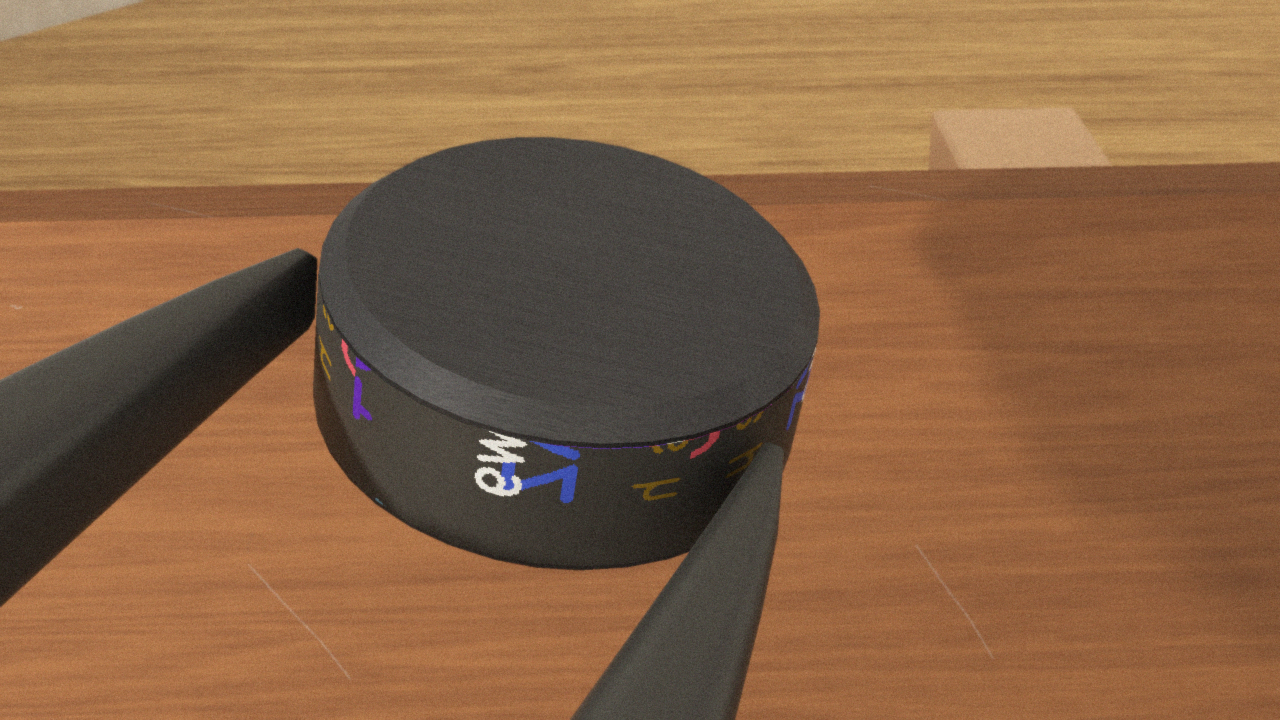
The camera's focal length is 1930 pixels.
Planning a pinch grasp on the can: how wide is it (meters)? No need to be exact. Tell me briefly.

About 0.08m across.

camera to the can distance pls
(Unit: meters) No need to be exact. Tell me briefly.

Somewhere near 0.31m.

